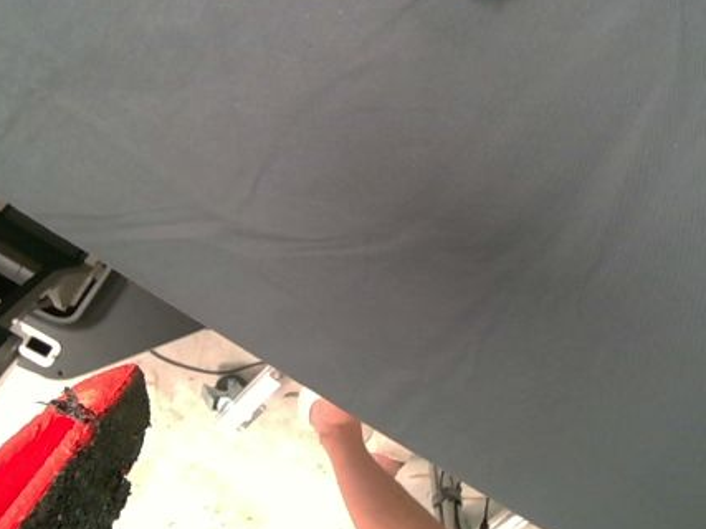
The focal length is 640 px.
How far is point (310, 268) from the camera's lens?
35.6cm

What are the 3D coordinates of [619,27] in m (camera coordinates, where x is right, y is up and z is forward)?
(0.128, 0.114, 0.289)

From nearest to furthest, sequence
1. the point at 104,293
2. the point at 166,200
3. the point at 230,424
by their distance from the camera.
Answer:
the point at 166,200
the point at 104,293
the point at 230,424

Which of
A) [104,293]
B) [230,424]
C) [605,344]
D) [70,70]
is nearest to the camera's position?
[70,70]

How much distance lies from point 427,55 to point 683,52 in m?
0.126

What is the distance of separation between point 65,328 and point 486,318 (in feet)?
2.623

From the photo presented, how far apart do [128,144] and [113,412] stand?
0.260m

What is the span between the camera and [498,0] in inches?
11.24

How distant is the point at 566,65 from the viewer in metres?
0.299

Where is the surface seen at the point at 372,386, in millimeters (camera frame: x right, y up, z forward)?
(13, -73, 393)

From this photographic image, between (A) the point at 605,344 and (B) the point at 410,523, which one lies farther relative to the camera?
(B) the point at 410,523

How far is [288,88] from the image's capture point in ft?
1.011

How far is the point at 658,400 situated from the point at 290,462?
1.200 m

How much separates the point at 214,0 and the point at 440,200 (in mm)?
149

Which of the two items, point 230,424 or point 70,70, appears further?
point 230,424

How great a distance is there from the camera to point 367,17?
291 mm

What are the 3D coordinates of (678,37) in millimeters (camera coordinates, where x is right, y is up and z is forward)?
(158, 110, 290)

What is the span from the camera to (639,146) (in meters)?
0.317

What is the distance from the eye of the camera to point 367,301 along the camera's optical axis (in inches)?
14.36

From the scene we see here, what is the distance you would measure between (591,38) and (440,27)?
0.073 m

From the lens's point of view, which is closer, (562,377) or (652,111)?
(652,111)

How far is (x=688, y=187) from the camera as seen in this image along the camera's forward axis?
327 mm

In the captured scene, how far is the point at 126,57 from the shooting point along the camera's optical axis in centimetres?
30.0
